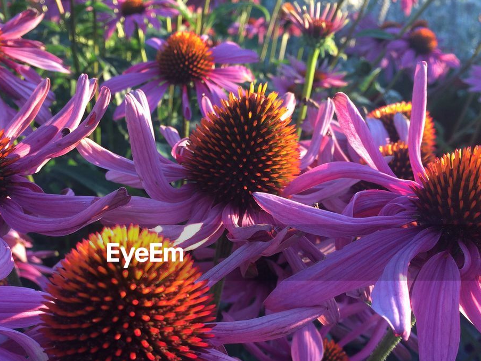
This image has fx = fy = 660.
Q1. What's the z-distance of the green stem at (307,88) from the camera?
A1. 0.307m

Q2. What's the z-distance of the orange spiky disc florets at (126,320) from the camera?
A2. 0.149m

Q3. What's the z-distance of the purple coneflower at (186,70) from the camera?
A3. 0.316m

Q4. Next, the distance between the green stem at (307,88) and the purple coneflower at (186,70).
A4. 0.058m

